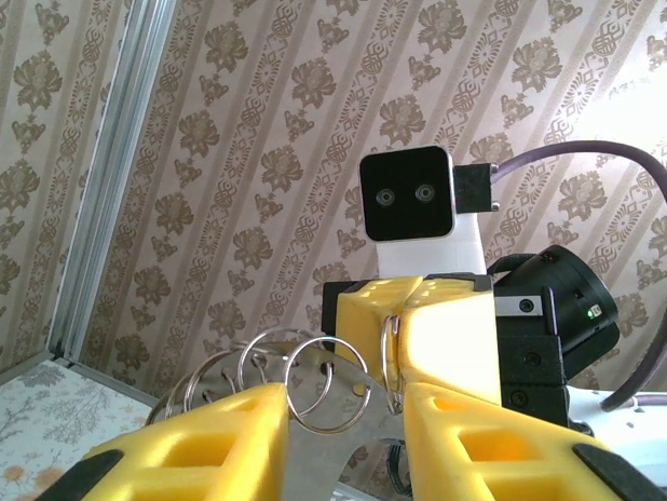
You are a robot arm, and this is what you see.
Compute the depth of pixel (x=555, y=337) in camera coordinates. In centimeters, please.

Approx. 16.8 centimeters.

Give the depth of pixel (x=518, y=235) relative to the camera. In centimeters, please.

Approx. 61.9 centimeters.

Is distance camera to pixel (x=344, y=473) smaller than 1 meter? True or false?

True.

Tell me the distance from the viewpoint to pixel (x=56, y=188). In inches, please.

Approx. 23.8 inches.

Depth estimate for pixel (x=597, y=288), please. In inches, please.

Approx. 9.0 inches.

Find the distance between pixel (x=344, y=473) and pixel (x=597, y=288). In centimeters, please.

Approx. 64.7 centimeters.

